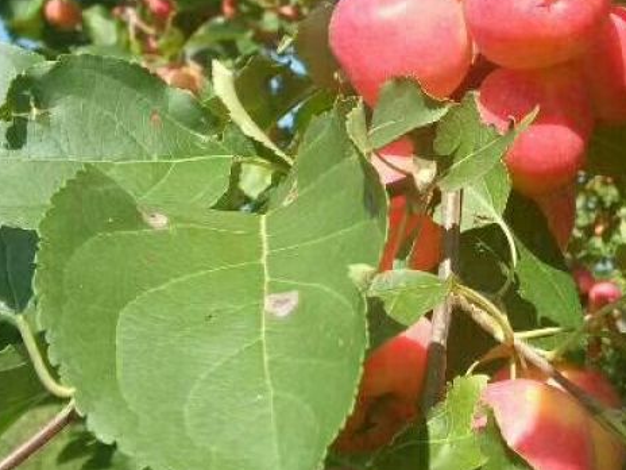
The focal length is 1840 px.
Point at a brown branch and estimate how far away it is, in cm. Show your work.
Pixel: (444, 304)
Opposite edges: (427, 411), (459, 189)
Size in the image = √((459 - 427)² + (411 - 189)²) = 224 px
Real size ≈ 5.6 cm
Distance = focal length · real size / size in the image = 1840 · 5.6 / 224 = 46.0 cm
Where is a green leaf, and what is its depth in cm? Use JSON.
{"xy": [220, 324], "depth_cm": 37.5}
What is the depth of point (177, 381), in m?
0.365
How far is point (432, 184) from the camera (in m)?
0.463
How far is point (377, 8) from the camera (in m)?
0.476
